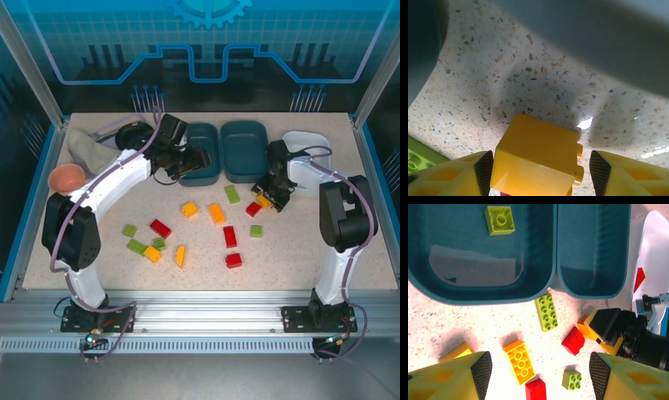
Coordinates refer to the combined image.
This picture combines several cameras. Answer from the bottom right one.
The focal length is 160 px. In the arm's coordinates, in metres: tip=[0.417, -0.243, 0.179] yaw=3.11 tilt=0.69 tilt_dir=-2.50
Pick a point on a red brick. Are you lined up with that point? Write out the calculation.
Red brick: pixel (573, 340)
Spot straight below the gripper: (480, 318)
Error right in the picture ≈ 0.168 m
Error up in the picture ≈ -0.054 m
Picture right, in the arm's axes = (cos(yaw), sin(yaw)) = (cos(3.11), sin(3.11)) = (-1.000, 0.032)
Picture up, in the arm's axes = (-sin(yaw), cos(yaw)) = (-0.032, -1.000)
Move = error right × picture right + error up × picture up = 0.168 × (-1.000, 0.032) + (-0.054) × (-0.032, -1.000) = (-0.166, 0.059) m
Target = tip + move = (0.417, -0.243) + (-0.166, 0.059) = (0.251, -0.184) m
Length of the move = √((-0.166)² + 0.059²) = 0.176 m
Lined up (within 0.02 m)? 0.176 ≥ 0.02, so no
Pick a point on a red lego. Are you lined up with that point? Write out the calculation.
Red lego: pixel (639, 279)
Spot straight below the gripper: (480, 318)
Error right in the picture ≈ 0.374 m
Error up in the picture ≈ 0.073 m
Picture right, in the arm's axes = (cos(yaw), sin(yaw)) = (cos(3.11), sin(3.11)) = (-1.000, 0.032)
Picture up, in the arm's axes = (-sin(yaw), cos(yaw)) = (-0.032, -1.000)
Move = error right × picture right + error up × picture up = 0.374 × (-1.000, 0.032) + 0.073 × (-0.032, -1.000) = (-0.376, -0.061) m
Target = tip + move = (0.417, -0.243) + (-0.376, -0.061) = (0.041, -0.304) m
Length of the move = √((-0.376)² + (-0.061)²) = 0.381 m
Lined up (within 0.02 m)? 0.381 ≥ 0.02, so no
